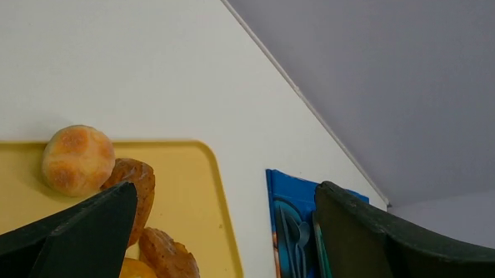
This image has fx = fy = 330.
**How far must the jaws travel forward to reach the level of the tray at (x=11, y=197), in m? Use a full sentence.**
For the fingertips to be even with the tray at (x=11, y=197), the arm must advance 0.062 metres.

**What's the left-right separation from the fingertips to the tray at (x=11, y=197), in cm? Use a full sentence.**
For the fingers to line up with the tray at (x=11, y=197), the hand should shift 18.7 centimetres to the left.

